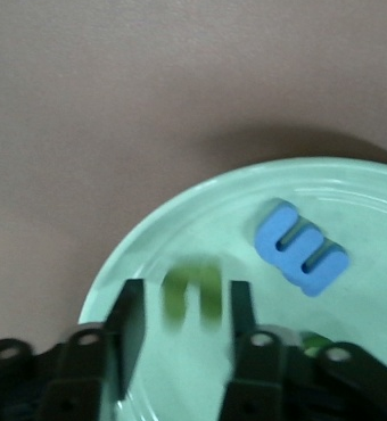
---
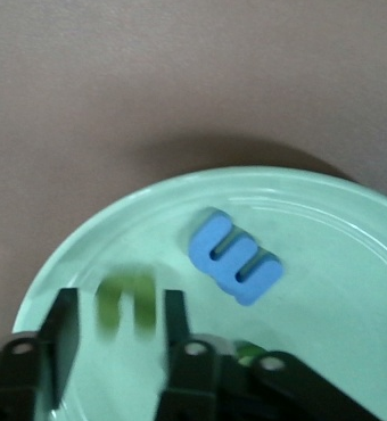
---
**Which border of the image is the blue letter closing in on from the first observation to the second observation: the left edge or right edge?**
left edge

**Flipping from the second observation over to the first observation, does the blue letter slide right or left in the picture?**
right

